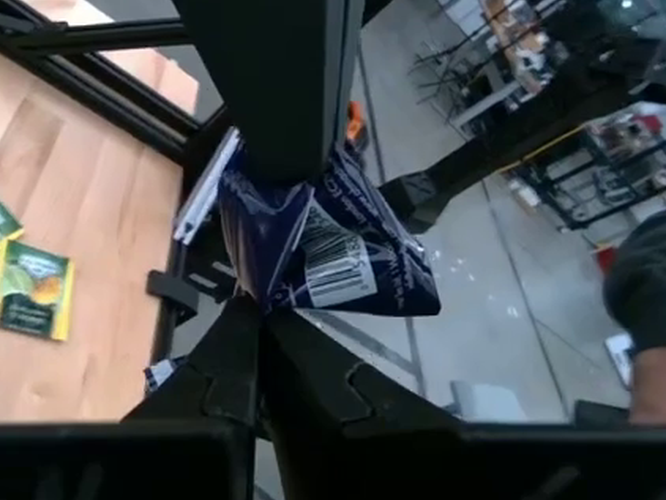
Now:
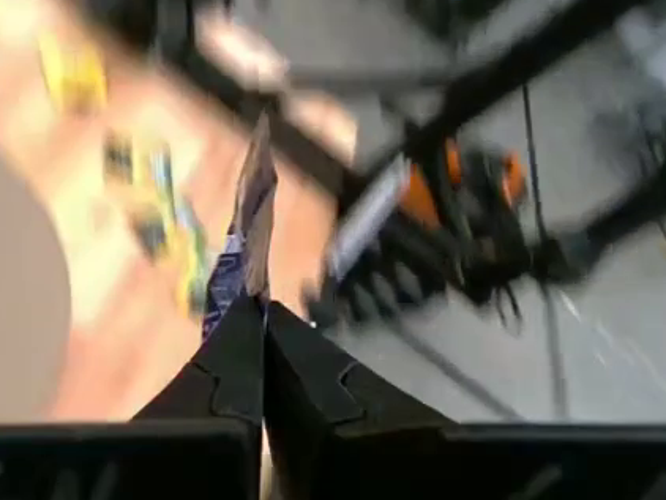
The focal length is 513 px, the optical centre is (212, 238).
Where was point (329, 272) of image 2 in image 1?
[179, 249]
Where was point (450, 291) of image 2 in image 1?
hidden
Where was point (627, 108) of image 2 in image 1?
[439, 53]
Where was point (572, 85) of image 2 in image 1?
[395, 34]
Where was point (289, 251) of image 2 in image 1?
[131, 232]
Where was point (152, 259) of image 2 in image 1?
out of view
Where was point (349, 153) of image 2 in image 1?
[191, 113]
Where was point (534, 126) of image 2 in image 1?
[367, 73]
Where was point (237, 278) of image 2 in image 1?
moved
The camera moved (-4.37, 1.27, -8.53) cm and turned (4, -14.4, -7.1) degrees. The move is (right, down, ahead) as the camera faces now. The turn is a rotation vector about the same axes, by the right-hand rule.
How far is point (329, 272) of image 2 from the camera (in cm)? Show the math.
In image 1: (179, 249)
Lens distortion: small
With the camera's turn undone = (179, 249) rotated by (-4, 14.4, 7.1) degrees = (306, 289)
Shift in x = 306 - 329 = -23 px
Pixels from centre = 306 - 212 = 94 px
Depth = (focal length * move right - pixels from centre * move ahead) / shift = (513 * (-4.37) - 94 * (-8.53)) / (-23) = (-2241.81 - (-801.82)) / (-23) = -1439.99 / (-23) = 62.6 cm
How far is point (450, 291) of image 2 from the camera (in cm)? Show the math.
In image 1: hidden, so can't triangulate
Estimated depth: about 73.8 cm
